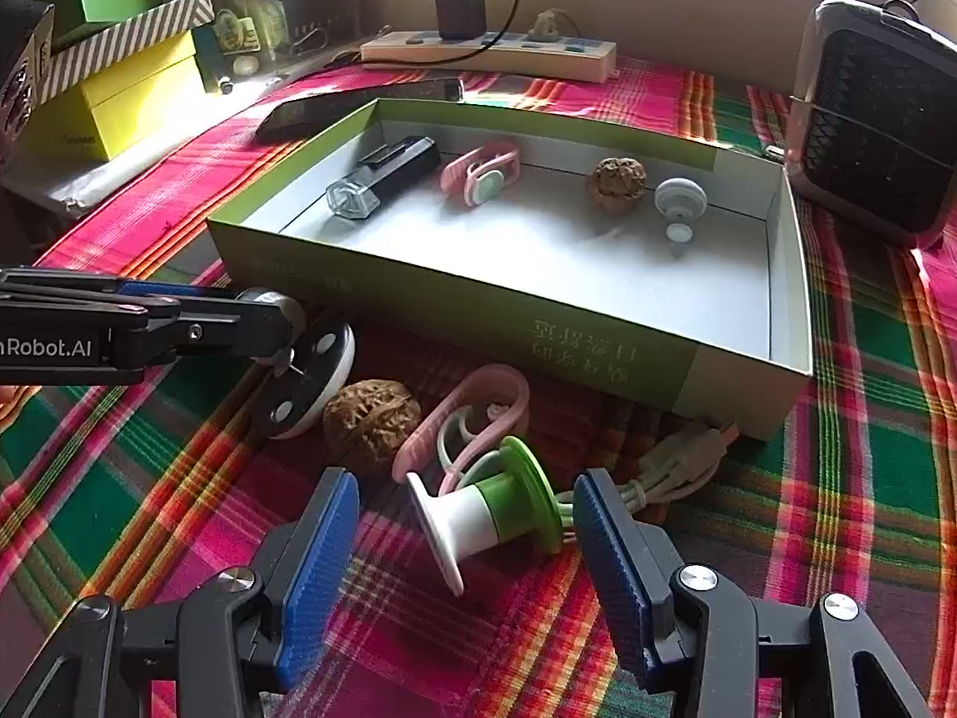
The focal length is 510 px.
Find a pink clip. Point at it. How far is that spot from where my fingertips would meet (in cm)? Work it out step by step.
Where the fingertips would meet: pixel (465, 492), depth ≈ 12.9 cm
Pink clip: pixel (462, 176), depth ≈ 25.4 cm
Ahead = object depth - fingertip depth = 25.4 - 12.9 = 12.5 cm
Right of the fingertips ≈ 0.0 cm
Down from the fingertips ≈ -12.8 cm
Straight-line distance = sqrt(ahead^2 + right^2 + down^2) = sqrt(12.5^2 + 0.0^2 + (-12.8)^2) = 17.9 cm
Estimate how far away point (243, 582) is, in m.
0.073
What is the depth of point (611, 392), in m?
0.164
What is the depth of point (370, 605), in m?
0.126
